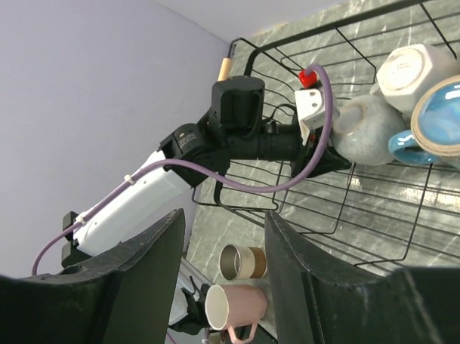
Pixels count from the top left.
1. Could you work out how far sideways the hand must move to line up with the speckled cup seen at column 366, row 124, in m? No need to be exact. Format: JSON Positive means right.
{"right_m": 0.18}
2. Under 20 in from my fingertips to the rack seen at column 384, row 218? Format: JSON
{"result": true}
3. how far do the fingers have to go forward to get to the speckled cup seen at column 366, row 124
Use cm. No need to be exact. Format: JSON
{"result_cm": 23}
